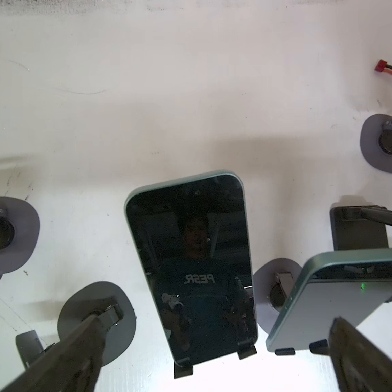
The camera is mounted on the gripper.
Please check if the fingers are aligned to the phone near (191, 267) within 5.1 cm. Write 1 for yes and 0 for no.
1
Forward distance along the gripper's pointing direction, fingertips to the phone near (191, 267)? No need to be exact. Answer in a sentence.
In the gripper's forward direction, the gap from the tips to the phone near (191, 267) measures 6 cm.
